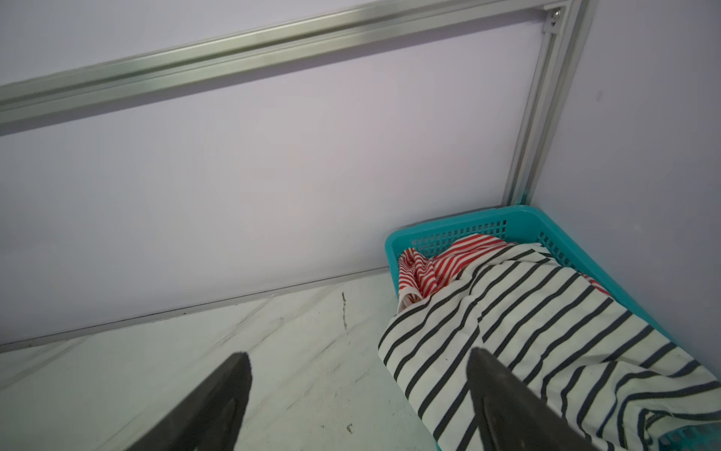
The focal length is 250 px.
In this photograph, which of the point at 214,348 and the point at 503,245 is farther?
the point at 214,348

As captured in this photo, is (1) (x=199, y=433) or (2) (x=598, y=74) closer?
(1) (x=199, y=433)

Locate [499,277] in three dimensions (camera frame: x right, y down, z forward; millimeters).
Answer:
(193, 75, 344)

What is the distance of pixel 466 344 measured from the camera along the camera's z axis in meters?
0.27

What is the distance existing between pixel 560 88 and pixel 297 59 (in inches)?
13.09

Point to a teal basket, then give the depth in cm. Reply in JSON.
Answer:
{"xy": [449, 228], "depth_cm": 42.4}

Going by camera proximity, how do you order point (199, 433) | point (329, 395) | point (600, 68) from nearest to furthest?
1. point (199, 433)
2. point (600, 68)
3. point (329, 395)

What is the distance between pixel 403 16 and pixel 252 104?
0.20 meters

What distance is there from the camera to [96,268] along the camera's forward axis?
17.71 inches

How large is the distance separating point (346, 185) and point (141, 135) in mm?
278

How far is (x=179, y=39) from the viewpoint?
0.889 ft

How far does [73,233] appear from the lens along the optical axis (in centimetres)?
40.2

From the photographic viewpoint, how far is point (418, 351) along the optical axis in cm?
26.0

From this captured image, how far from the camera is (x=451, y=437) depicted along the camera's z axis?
0.20m

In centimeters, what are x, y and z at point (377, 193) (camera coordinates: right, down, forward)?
(3.4, -3.8, 42.1)

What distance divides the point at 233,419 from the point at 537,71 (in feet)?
1.44

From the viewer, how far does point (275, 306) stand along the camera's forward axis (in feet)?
1.60

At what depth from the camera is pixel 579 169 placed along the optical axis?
0.33 metres
